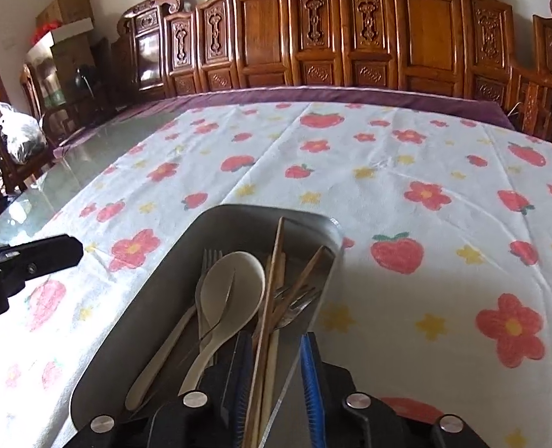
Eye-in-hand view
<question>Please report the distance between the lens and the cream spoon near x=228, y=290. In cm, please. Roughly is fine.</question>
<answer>around 22 centimeters</answer>
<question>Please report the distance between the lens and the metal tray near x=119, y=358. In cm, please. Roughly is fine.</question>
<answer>around 17 centimeters</answer>
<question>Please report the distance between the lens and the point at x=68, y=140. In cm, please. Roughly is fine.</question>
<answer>around 131 centimeters</answer>
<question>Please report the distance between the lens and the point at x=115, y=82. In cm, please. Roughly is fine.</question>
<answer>around 162 centimeters</answer>
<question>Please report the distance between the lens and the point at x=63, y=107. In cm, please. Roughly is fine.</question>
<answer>around 134 centimeters</answer>
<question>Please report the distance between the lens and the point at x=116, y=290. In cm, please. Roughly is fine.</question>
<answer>around 27 centimeters</answer>
